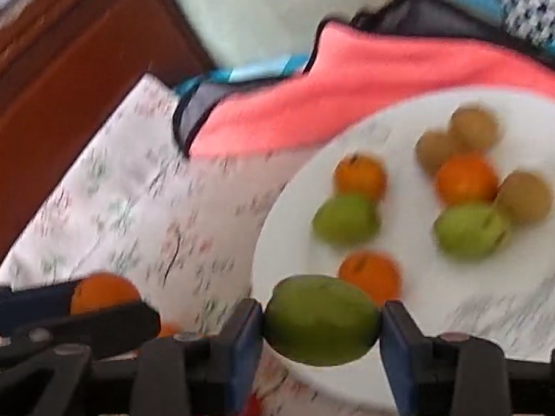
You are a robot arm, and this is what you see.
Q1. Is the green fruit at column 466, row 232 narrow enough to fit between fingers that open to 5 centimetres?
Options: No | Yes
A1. Yes

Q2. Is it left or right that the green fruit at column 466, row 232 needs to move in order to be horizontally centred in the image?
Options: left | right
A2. left

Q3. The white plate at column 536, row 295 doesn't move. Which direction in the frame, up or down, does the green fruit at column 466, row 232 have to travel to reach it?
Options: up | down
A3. down

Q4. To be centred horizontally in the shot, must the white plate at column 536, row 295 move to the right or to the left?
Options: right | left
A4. left

